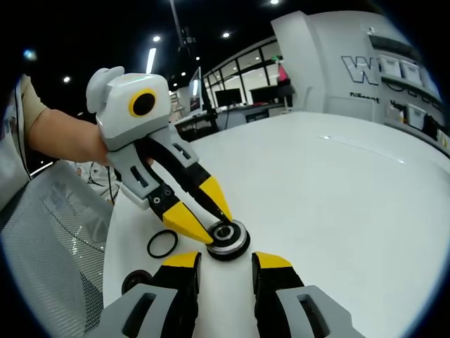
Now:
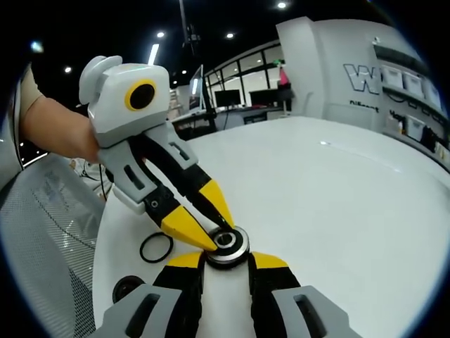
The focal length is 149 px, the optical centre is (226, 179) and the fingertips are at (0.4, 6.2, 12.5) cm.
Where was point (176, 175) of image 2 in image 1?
[179, 173]
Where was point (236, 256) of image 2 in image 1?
[234, 247]
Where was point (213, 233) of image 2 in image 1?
[213, 227]
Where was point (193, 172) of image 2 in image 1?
[194, 170]
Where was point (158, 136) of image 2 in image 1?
[162, 138]
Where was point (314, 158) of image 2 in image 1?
[314, 153]
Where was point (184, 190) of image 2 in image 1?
[186, 186]
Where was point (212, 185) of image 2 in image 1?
[211, 181]
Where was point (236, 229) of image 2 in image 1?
[234, 222]
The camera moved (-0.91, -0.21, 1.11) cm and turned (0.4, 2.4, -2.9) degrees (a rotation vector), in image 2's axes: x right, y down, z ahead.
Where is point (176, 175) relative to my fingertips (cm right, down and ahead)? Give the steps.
Match in image 1: (179, 173)
Lens distortion: small
Corrected for the turn = (179, 173) rotated by (-0.4, -2.4, 2.9) degrees = (172, 171)
Parallax in x = 172 − 176 = -4 px, too small to triangulate
Estimated depth ≈ 13.3 cm
Right of the camera = (x − centre x) × depth ÷ focal length = (176 − 226) × 13.3 ÷ 149 = -4.5 cm
Down from the camera = (y − centre y) × depth ÷ focal length = (175 − 179) × 13.3 ÷ 149 = -0.4 cm
Offset = (right, down, depth) − fingertips = (-4.5, -0.4, 13.3) − (0.4, 6.2, 12.5) = (-4.9, -6.6, 0.8) cm
Would the fingertips close on that exact spot? no
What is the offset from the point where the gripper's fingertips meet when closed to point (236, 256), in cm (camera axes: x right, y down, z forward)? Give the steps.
Match in image 1: (234, 247)
Lens distortion: small
Corrected for the turn = (234, 247) rotated by (-0.4, -2.4, 2.9) degrees = (224, 248)
Parallax in x = 224 − 236 = -12 px
Pixels from centre = 224 − 226 = -2 px
Depth = (focal length × move right − pixels from centre × move ahead) ÷ parallax = (149 × (-0.91) − (-2) × 1.11) ÷ (-12) = (-135.59 − (-2.22)) ÷ (-12) = -133.37 ÷ (-12) = 11.1 cm
Right of the camera ≈ 0.8 cm
Down from the camera ≈ 6.4 cm
Offset = (right, down, depth) − fingertips = (0.8, 6.4, 11.1) − (0.4, 6.2, 12.5) = (0.4, 0.2, -1.4) cm
Would the fingertips close on that exact spot? yes
